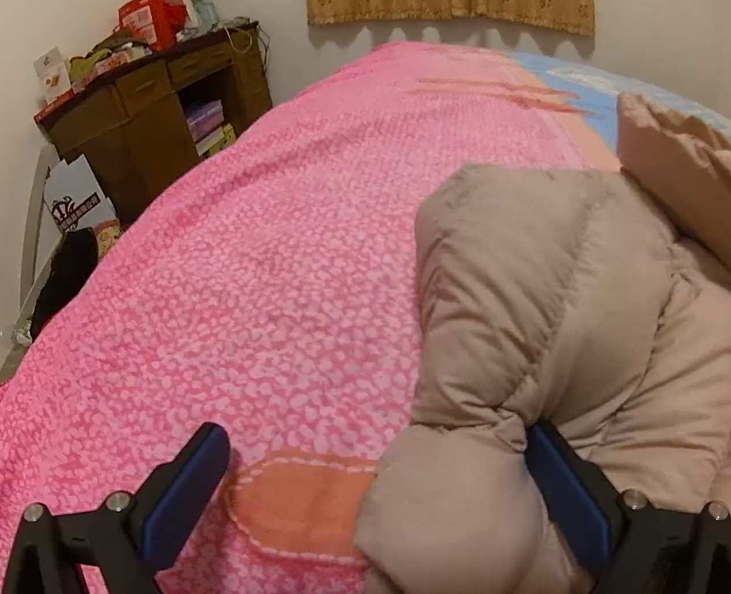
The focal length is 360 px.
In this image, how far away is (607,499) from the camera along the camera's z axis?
0.195 feet

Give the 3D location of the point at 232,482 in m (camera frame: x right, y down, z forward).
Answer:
(-0.047, 0.064, 0.105)

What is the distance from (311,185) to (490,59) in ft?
2.138

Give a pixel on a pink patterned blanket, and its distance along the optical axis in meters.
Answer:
(245,277), 0.176 meters

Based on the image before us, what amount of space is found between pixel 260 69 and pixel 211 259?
195.3 centimetres

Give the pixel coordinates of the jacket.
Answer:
(699,382)

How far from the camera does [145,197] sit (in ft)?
3.685

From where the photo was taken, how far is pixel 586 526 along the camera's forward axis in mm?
58

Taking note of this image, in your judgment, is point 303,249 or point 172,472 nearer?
point 172,472

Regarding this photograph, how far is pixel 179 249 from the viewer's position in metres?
0.205

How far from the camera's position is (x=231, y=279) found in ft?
0.580

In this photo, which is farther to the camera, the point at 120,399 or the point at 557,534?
the point at 120,399

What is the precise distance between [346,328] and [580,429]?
0.325 feet

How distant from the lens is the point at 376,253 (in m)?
0.176

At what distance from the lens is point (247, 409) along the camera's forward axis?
0.125 meters

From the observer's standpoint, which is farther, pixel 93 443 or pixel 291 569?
pixel 93 443

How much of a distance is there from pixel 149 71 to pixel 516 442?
1.462 metres

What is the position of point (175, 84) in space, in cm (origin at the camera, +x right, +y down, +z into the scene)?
(-75.6, -86.6, 107.4)

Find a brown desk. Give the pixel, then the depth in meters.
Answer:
[152,117], 0.999 meters

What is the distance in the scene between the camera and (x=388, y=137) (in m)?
0.274
